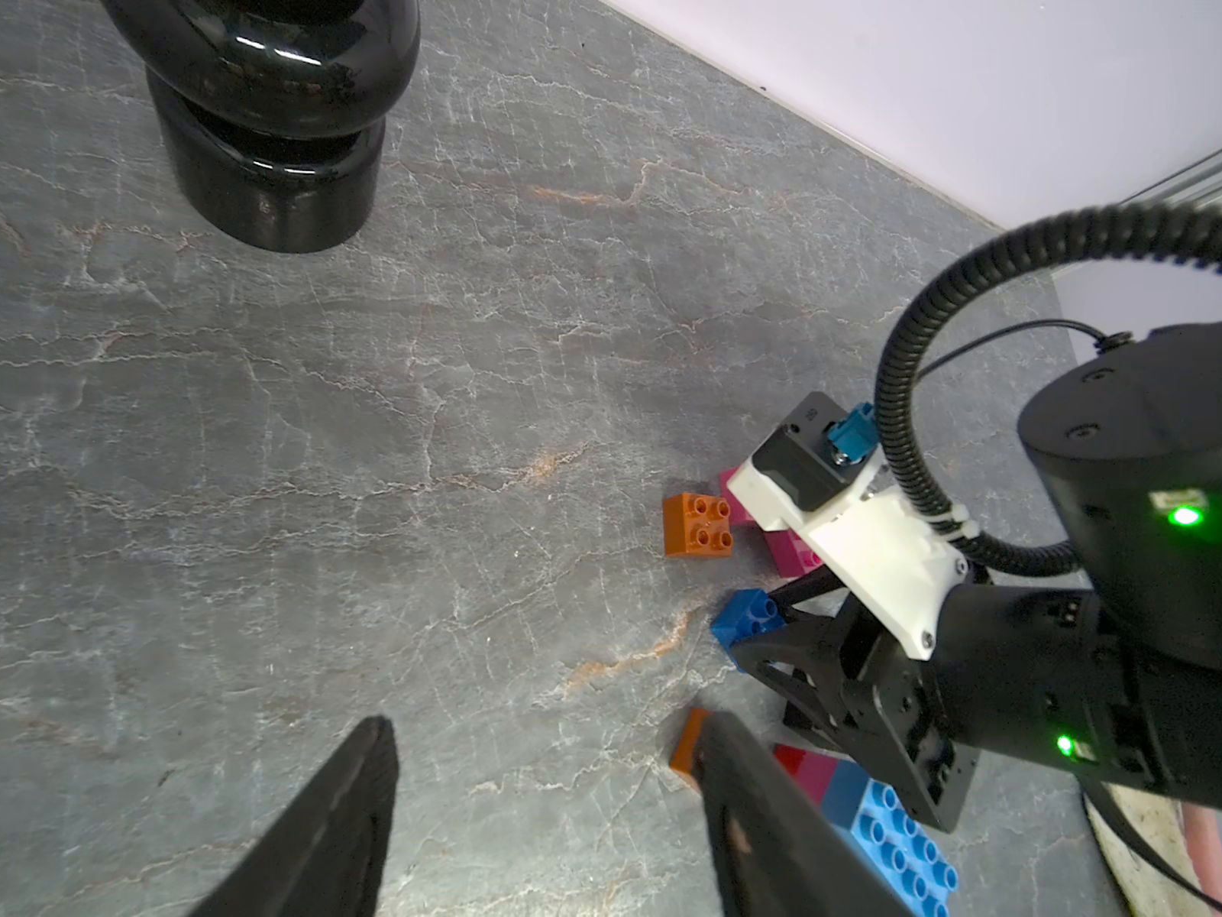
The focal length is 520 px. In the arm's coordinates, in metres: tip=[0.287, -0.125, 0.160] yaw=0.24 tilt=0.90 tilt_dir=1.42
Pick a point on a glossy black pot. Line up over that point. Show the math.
Glossy black pot: at (280, 81)
Spot straight below the gripper: (391, 687)
Offset right in the picture: about -0.070 m
Offset up in the picture: about 0.183 m
Picture right, in the arm's axes = (cos(yaw), sin(yaw)) = (cos(0.24), sin(0.24)) = (0.971, 0.238)
Picture up, in the arm's axes = (-sin(yaw), cos(yaw)) = (-0.238, 0.971)
Move = offset right * picture right + offset up * picture up = -0.070 * (0.971, 0.238) + 0.183 * (-0.238, 0.971) = (-0.112, 0.161) m
New position = tip + move = (0.287, -0.125) + (-0.112, 0.161) = (0.175, 0.036) m
Distance to move = sqrt((-0.112)^2 + 0.161^2) = 0.196 m
Already lined up (within 0.02 m)? 0.196 >= 0.02, so no
